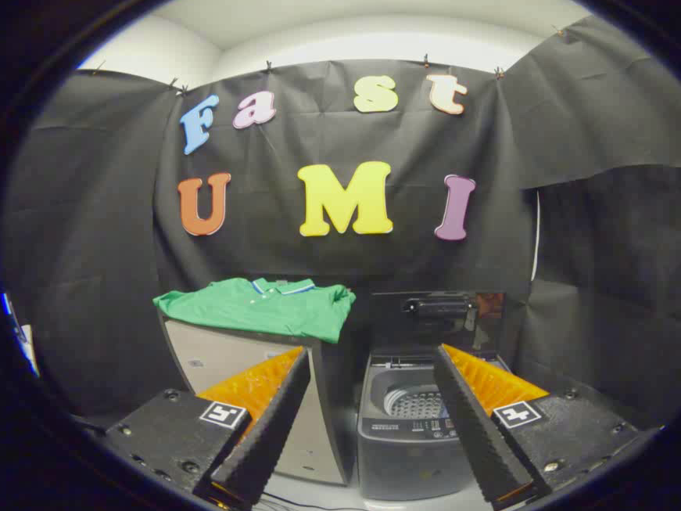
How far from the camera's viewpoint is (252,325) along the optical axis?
39.7 cm

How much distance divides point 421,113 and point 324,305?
93.1 centimetres

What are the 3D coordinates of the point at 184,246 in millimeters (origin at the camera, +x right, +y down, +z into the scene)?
(-808, -47, 1114)

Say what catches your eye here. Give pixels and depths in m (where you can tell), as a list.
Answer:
- perforated metal drum (416,402): 0.471 m
- beige box-shaped cabinet (213,360): 0.388 m
- small grey top-loading washing machine (408,445)
- striped collar (297,287): 0.620 m

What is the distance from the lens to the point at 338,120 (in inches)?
36.08

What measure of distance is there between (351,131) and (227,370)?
101.0cm

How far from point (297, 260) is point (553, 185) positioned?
1078 mm

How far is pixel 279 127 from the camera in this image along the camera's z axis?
0.95 m

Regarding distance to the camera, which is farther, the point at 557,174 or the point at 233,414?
the point at 557,174

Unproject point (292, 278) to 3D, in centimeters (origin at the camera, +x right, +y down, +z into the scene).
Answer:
(-20.8, 11.0, 105.7)

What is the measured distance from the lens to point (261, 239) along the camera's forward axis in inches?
41.39

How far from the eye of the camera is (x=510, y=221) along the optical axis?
82.9 cm

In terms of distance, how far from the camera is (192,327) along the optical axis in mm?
388

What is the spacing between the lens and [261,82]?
91.9 cm

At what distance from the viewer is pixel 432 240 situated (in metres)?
0.94

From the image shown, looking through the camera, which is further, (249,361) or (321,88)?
(321,88)

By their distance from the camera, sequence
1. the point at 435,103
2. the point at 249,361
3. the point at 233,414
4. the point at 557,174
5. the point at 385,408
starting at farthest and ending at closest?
the point at 435,103, the point at 557,174, the point at 385,408, the point at 249,361, the point at 233,414

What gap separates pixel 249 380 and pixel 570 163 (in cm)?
94.6
